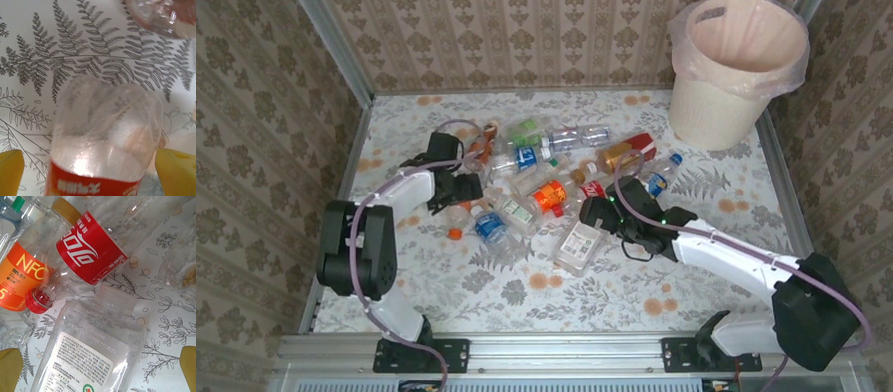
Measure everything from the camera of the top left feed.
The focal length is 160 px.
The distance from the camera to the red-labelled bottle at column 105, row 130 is 5 inches.
